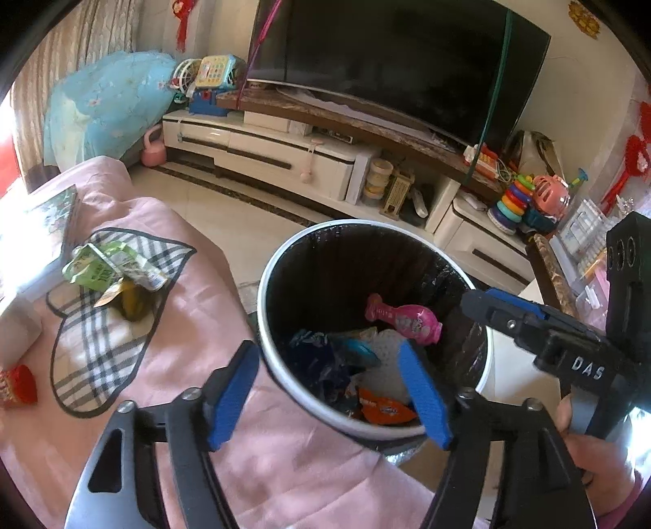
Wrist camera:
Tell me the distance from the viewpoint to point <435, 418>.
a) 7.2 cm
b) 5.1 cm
a
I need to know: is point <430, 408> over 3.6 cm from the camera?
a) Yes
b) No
a
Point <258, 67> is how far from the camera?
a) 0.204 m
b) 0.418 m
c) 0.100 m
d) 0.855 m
d
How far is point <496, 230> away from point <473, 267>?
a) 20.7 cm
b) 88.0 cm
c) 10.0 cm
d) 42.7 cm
a
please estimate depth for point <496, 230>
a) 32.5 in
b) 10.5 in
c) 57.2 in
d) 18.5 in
a
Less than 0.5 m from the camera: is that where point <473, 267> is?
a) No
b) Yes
a
